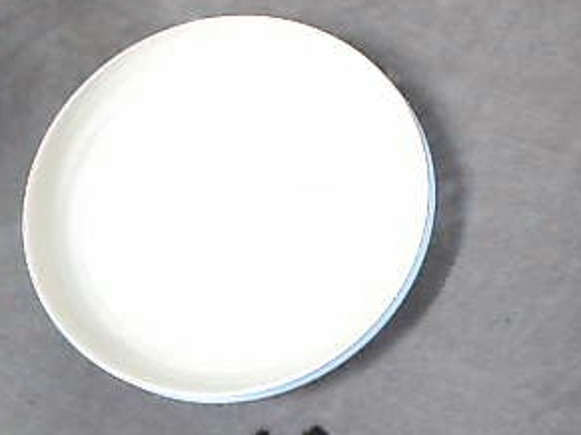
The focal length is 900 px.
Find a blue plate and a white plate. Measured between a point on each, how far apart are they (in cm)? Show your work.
Blue plate: at (416, 250), depth ≈ 41.9 cm
White plate: at (226, 206), depth ≈ 46.7 cm
Offset in the image plane ≈ 9.4 cm
Depth offset = 46.7 - 41.9 = 4.8 cm
Straight-line distance = √(offset in the image plane² + depth offset²) = √(9.4² + 4.8²) = 10.6 cm
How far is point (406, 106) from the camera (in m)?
0.440
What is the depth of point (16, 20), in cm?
56.2
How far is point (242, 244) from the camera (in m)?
0.456
